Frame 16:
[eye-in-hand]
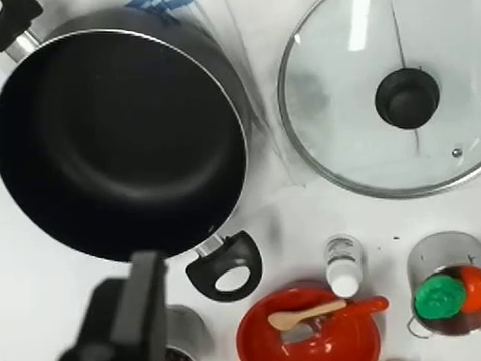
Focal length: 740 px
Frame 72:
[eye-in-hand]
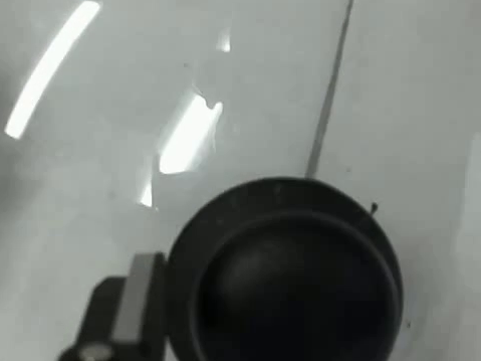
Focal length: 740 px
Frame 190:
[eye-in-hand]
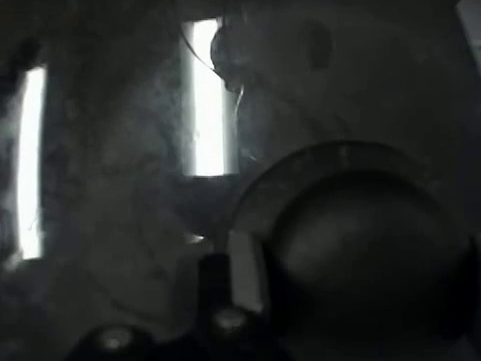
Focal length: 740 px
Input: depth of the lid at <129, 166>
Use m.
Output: Somewhere near 0.203 m.
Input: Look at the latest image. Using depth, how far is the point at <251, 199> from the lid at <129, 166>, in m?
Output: I'd say 0.047 m.
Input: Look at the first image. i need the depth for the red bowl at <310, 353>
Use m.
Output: I'd say 0.882 m.
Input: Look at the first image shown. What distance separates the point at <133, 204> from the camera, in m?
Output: That's 0.814 m.
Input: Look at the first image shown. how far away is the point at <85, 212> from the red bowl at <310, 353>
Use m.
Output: Around 0.318 m.
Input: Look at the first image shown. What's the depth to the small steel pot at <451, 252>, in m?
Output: Approximately 0.796 m.
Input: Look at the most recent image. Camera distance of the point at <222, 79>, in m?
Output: Around 0.204 m.
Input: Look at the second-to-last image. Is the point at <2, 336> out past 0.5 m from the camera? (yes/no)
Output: no
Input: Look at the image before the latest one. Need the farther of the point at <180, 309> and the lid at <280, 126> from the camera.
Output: The lid at <280, 126> is more distant.
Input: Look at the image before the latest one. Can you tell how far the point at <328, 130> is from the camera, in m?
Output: It's roughly 0.213 m from the lens.
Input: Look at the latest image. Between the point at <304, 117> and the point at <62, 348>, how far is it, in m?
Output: I get 0.093 m.
